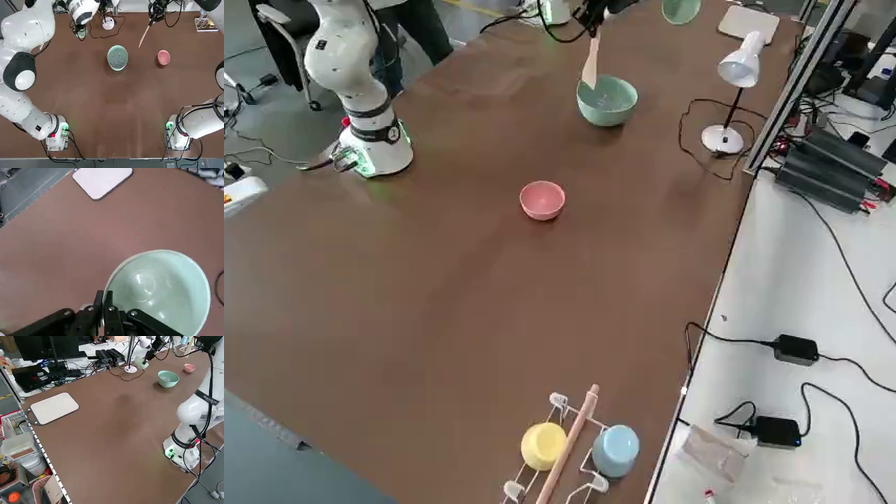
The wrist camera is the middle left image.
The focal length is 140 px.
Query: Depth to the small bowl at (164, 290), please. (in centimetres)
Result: ~17.5 centimetres
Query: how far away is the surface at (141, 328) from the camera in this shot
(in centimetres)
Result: ~9.4 centimetres
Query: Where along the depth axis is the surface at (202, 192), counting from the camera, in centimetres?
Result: ~48.4 centimetres
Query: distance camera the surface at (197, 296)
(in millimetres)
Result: ~153 millimetres
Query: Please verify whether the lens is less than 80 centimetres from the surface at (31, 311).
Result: yes
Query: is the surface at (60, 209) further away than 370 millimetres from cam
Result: yes
